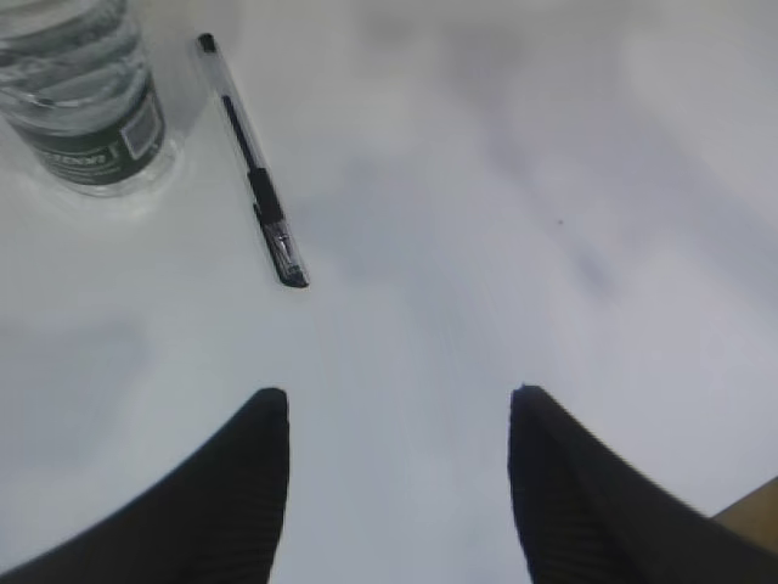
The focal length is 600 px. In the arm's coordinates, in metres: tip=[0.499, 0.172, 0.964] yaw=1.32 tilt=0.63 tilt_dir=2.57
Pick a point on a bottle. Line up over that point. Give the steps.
Bottle: pixel (79, 100)
Where the gripper would land: (310, 416)
Error right in the picture: about -0.094 m
Error up in the picture: about 0.110 m
Picture right, in the arm's axes = (cos(yaw), sin(yaw)) = (cos(1.32), sin(1.32)) = (0.248, 0.969)
Picture up, in the arm's axes = (-sin(yaw), cos(yaw)) = (-0.969, 0.248)
Move = error right * picture right + error up * picture up = -0.094 * (0.248, 0.969) + 0.110 * (-0.969, 0.248) = (-0.130, -0.064) m
New position = tip + move = (0.499, 0.172) + (-0.130, -0.064) = (0.369, 0.108) m
Distance to move = sqrt((-0.130)^2 + (-0.064)^2) = 0.145 m
Lined up before moving (within 0.02 m)? 0.145 >= 0.02, so no
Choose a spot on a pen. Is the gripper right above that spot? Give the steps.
Pen: pixel (269, 212)
Where the gripper would land: (310, 416)
Error right in the picture: about -0.027 m
Error up in the picture: about 0.104 m
Picture right, in the arm's axes = (cos(yaw), sin(yaw)) = (cos(1.32), sin(1.32)) = (0.248, 0.969)
Picture up, in the arm's axes = (-sin(yaw), cos(yaw)) = (-0.969, 0.248)
Move = error right * picture right + error up * picture up = -0.027 * (0.248, 0.969) + 0.104 * (-0.969, 0.248) = (-0.107, 0.000) m
New position = tip + move = (0.499, 0.172) + (-0.107, 0.000) = (0.392, 0.172) m
Distance to move = sqrt((-0.107)^2 + 0.000^2) = 0.107 m
Lined up (within 0.02 m)? 0.107 >= 0.02, so no
